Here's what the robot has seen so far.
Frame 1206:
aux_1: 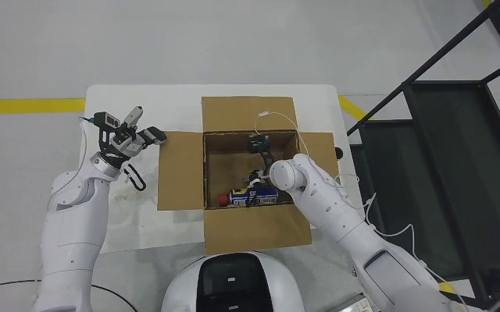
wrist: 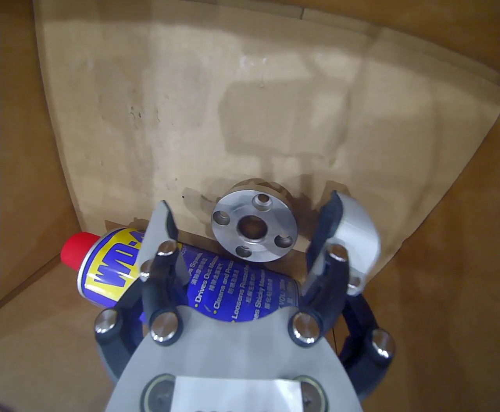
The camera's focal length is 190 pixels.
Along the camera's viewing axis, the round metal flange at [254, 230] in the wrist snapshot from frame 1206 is 5.0 inches out.
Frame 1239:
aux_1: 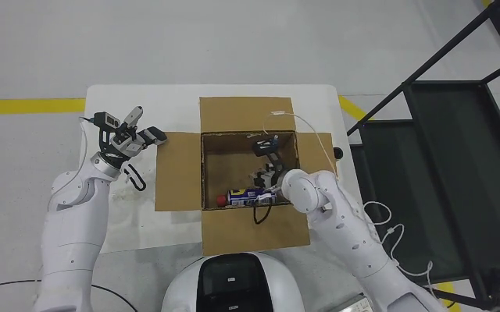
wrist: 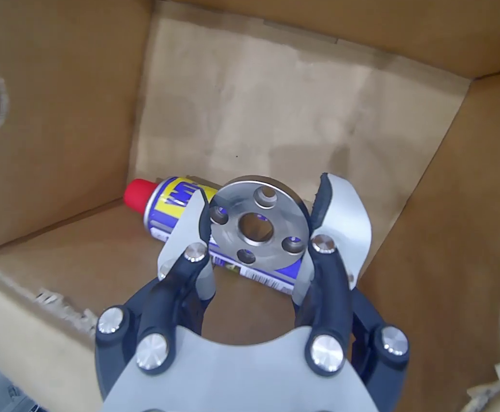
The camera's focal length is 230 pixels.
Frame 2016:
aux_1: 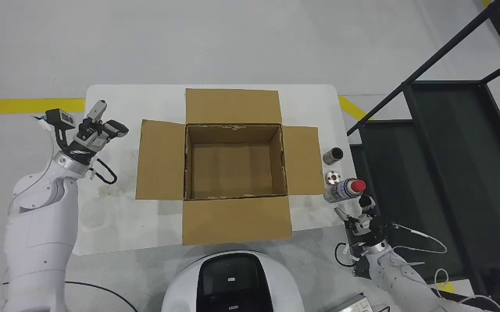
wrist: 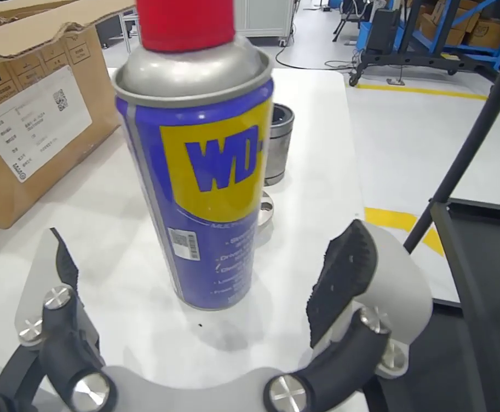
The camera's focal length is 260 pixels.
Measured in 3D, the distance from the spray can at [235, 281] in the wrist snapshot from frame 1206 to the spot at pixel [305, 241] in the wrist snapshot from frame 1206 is 2.3 inches.
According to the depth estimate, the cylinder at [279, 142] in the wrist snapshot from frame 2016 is 10.1 inches from the camera.
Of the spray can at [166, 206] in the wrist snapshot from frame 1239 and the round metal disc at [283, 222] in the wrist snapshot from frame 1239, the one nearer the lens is the round metal disc.
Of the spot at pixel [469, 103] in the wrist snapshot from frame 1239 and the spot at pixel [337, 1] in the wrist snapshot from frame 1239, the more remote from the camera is the spot at pixel [469, 103] in the wrist snapshot from frame 1239.
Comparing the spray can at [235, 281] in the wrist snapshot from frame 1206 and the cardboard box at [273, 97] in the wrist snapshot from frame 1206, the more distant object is the spray can.
